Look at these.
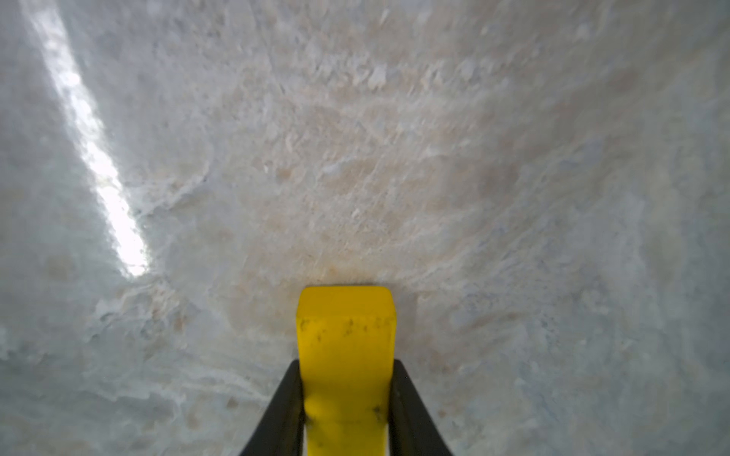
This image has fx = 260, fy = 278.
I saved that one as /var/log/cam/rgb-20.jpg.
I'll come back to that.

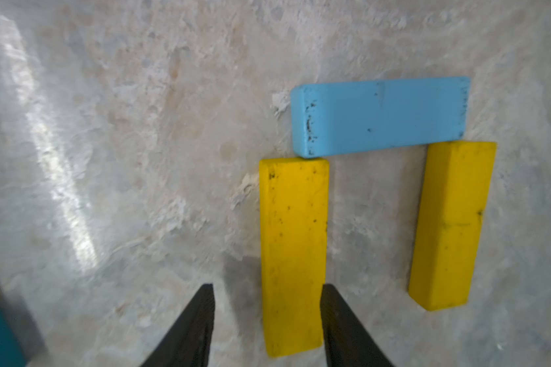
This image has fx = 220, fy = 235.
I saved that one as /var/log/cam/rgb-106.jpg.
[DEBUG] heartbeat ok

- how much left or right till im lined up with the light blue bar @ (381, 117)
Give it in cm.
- Something like 4.9 centimetres right.
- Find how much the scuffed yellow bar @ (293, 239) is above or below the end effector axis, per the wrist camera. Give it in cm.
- Around 1.8 centimetres up, I think.
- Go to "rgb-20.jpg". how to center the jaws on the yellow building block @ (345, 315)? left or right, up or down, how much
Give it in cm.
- I'd say 0.2 centimetres left and 3.3 centimetres up.
